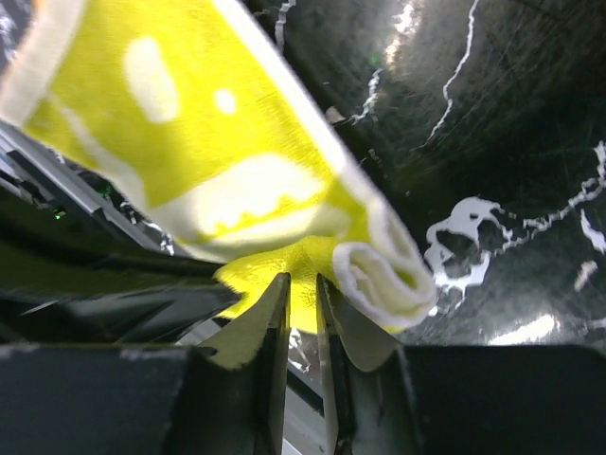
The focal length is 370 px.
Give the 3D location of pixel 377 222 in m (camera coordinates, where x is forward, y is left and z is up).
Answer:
(0.128, -0.024, 0.003)

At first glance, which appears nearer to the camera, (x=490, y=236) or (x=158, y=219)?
(x=490, y=236)

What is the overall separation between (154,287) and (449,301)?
123 millimetres

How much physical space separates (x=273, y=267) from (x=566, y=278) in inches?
4.12

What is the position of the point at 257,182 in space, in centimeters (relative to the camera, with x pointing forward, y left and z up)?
(15.1, 2.0, 2.0)

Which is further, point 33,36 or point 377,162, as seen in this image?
point 33,36

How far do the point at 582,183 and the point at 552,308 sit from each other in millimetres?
46

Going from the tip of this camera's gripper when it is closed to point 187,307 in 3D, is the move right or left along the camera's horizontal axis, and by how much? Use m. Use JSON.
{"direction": "left", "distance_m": 0.055}

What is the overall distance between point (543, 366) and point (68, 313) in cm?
16.1

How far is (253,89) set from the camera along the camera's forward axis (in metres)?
0.131

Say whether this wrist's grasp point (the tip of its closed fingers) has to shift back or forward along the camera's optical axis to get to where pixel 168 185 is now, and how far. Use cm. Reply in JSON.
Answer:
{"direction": "forward", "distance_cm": 3.4}

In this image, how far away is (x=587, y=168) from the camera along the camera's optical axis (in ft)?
0.300

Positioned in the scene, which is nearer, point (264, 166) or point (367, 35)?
point (367, 35)

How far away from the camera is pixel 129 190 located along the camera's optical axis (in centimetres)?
19.9

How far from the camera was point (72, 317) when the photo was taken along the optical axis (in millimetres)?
147

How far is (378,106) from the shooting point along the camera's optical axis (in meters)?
0.116

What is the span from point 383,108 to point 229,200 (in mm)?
81

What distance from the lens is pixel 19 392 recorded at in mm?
31

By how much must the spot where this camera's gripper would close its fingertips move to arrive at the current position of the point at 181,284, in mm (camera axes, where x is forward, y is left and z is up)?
(22, 56, -5)

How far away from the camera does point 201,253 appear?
0.197 metres

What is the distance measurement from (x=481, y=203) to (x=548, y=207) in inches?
0.70

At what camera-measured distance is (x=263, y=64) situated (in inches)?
4.87

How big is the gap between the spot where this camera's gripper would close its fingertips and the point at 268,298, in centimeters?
3.5

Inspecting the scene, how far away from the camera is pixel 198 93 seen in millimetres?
145

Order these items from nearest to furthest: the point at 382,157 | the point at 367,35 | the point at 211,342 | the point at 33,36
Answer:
the point at 211,342 < the point at 367,35 < the point at 382,157 < the point at 33,36

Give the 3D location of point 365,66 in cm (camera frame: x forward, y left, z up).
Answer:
(11.0, -1.8, 4.9)

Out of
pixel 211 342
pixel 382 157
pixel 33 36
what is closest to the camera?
pixel 211 342
